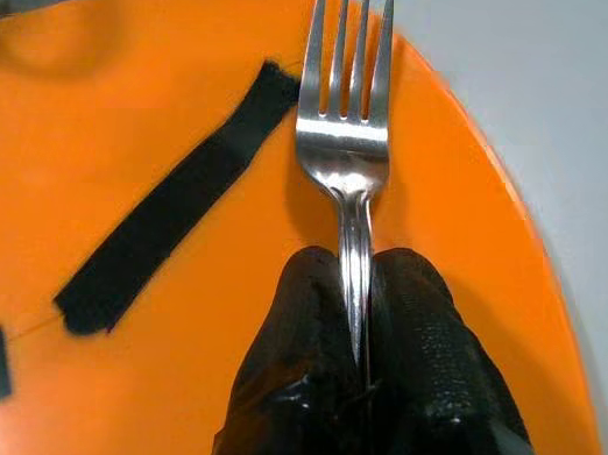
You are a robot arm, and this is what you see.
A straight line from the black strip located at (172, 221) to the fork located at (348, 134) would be 2 in long.
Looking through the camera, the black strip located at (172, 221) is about 5 in away.
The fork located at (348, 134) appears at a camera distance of 5 in.
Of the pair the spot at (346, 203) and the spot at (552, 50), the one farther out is the spot at (552, 50).
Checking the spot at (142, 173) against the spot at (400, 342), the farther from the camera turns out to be the spot at (142, 173).
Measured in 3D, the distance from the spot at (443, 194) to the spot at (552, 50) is 2 in.
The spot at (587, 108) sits 5 in from the camera.
